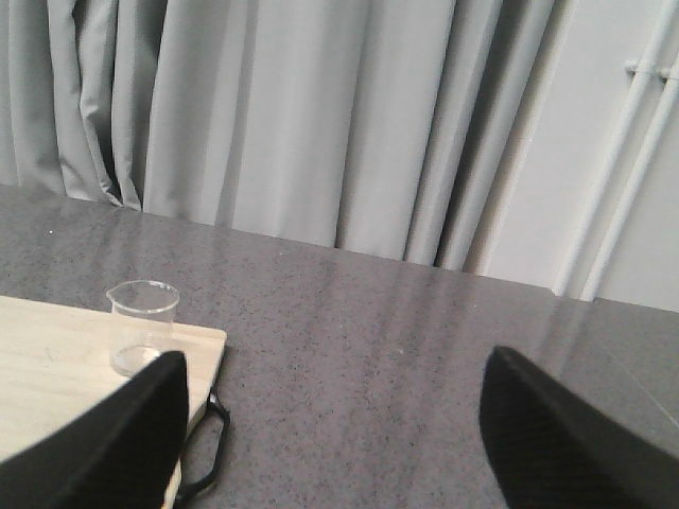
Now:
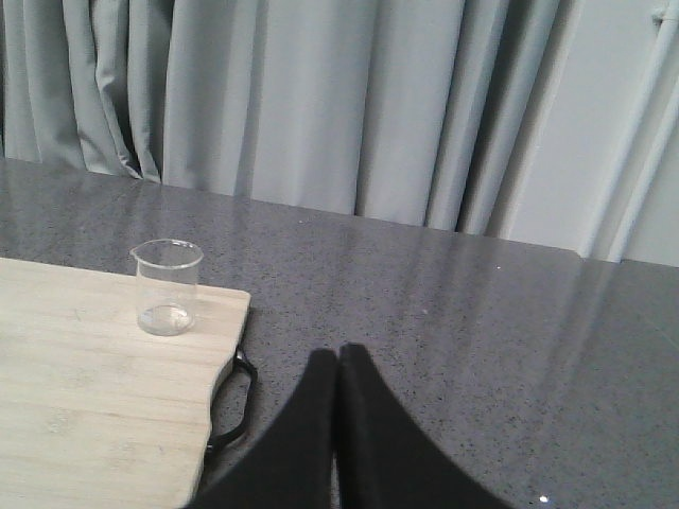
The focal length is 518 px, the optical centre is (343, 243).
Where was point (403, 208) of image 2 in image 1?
[384, 240]
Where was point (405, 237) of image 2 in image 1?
[384, 271]
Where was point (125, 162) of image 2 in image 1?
[106, 189]
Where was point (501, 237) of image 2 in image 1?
[478, 273]
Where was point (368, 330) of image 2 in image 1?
[344, 371]
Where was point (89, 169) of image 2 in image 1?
[69, 194]
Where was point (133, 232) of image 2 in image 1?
[110, 264]
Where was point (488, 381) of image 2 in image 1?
[460, 426]
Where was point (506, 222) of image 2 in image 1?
[484, 257]
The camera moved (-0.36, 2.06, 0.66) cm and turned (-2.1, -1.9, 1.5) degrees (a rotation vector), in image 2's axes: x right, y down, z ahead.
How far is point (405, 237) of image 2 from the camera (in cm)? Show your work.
In image 1: (384, 271)
Lens distortion: small
Corrected for the turn = (384, 271) rotated by (2.1, 1.9, -1.5) degrees = (402, 251)
Parallax in y = 251 − 237 = 14 px
Pixels from centre = 251 − 243 = 8 px
Depth = (focal length × move down − pixels from centre × move ahead) ÷ parallax = (518 × 2.06 − 8 × 0.66) ÷ 14 = (1067.08 − 5.28) ÷ 14 = 1061.8 ÷ 14 = 75.8 cm
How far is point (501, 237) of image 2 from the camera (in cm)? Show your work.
In image 1: (478, 273)
Lens distortion: small
Corrected for the turn = (478, 273) rotated by (2.1, 1.9, -1.5) degrees = (497, 250)
Parallax in y = 250 − 237 = 13 px
Pixels from centre = 250 − 243 = 7 px
Depth = (focal length × move down − pixels from centre × move ahead) ÷ parallax = (518 × 2.06 − 7 × 0.66) ÷ 13 = (1067.08 − 4.62) ÷ 13 = 1062.46 ÷ 13 = 81.7 cm
